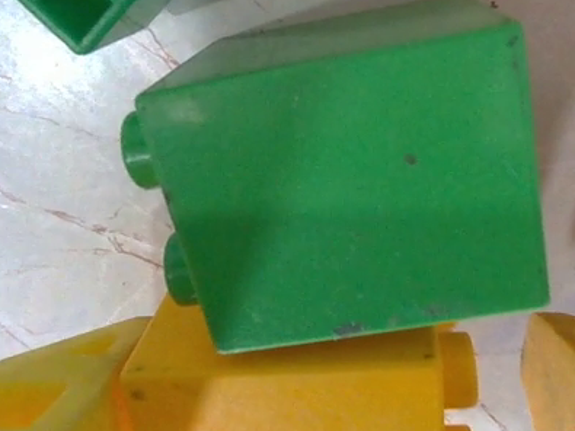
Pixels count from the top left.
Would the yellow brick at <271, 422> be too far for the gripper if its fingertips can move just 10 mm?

Yep

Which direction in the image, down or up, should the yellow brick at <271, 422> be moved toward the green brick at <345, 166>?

up

